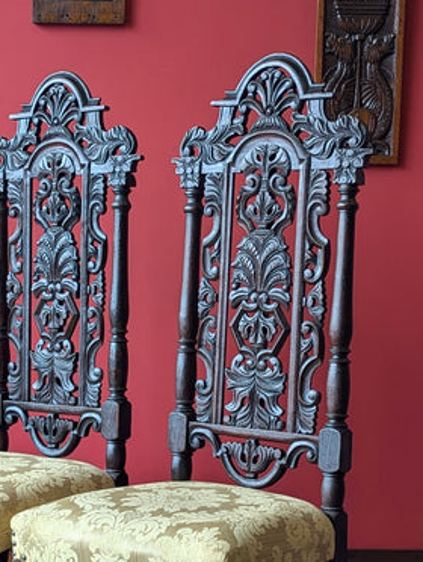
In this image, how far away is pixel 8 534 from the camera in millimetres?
2222

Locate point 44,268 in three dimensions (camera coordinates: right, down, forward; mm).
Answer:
(-458, -35, 2704)

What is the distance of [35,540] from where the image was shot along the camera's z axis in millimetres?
2101

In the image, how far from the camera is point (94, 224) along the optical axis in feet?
8.67

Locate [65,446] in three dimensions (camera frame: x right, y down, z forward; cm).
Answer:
(-40, 45, 264)

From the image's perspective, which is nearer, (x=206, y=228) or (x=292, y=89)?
(x=292, y=89)

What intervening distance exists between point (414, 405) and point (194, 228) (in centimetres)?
133

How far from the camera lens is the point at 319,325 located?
7.75 feet

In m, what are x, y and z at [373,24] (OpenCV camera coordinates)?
(0.53, -0.84, 3.44)

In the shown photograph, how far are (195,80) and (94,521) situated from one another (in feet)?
6.04

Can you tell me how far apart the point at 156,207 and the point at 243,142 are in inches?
38.3

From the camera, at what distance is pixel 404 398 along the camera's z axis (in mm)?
3483

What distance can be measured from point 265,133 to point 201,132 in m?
0.18

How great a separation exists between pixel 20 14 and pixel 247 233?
4.58 ft

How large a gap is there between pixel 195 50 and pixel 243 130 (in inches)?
40.6

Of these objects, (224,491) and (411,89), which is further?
(411,89)

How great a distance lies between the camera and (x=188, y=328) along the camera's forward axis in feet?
8.31

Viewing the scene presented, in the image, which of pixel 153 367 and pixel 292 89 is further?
pixel 153 367

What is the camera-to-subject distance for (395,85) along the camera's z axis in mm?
3452

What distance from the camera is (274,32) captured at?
3462 millimetres

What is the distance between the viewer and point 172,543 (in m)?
1.93
